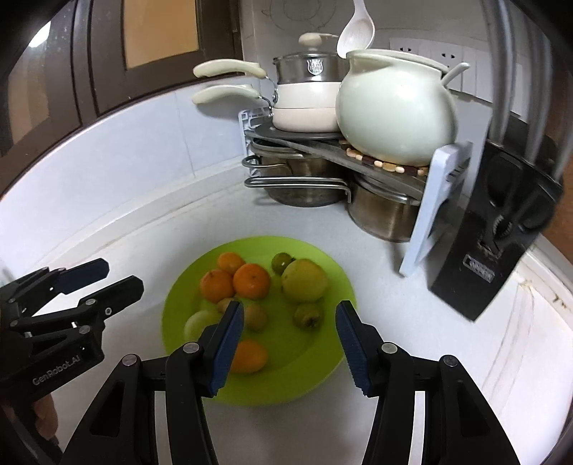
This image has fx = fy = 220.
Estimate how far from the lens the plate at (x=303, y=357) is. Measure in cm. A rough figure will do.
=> about 19 cm
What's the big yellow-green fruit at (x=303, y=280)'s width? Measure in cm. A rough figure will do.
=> about 5 cm
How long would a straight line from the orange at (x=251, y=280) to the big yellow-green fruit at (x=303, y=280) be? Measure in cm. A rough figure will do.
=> about 6 cm
